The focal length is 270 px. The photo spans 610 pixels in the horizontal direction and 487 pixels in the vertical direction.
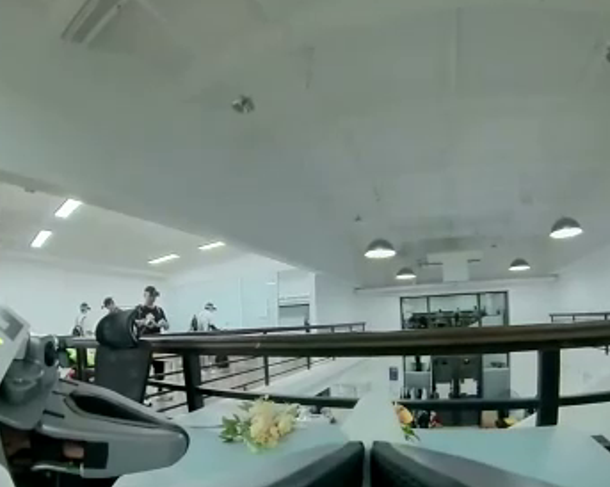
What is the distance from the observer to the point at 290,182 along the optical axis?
4.283 meters

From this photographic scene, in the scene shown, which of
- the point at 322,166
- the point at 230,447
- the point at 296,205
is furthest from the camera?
the point at 296,205

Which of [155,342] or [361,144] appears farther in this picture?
[361,144]

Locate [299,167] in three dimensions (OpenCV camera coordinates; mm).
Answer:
(-93, -1080, 3994)

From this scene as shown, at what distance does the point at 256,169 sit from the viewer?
3807 mm

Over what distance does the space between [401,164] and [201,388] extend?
379.2 cm

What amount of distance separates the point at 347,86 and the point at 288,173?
1.613m

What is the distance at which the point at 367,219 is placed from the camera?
530.9 centimetres

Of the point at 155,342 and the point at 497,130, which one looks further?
the point at 497,130

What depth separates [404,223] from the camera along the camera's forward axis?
5301 mm

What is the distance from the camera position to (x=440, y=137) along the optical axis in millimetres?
3269

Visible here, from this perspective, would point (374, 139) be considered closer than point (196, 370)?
No

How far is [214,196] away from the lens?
3492 mm

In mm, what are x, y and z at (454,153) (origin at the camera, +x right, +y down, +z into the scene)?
(2011, -1371, 3468)

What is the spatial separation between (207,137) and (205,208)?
83.2 centimetres

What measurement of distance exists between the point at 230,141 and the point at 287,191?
4.008 feet

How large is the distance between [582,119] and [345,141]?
9.912 ft

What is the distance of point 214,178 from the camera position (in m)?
3.414

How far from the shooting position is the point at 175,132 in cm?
286.7

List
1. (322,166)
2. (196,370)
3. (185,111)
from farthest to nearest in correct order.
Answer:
1. (322,166)
2. (185,111)
3. (196,370)

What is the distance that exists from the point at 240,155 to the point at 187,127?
782mm

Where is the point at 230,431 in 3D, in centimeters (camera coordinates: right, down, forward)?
(-21.4, 45.4, 58.1)

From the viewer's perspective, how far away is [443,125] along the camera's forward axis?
307.6cm
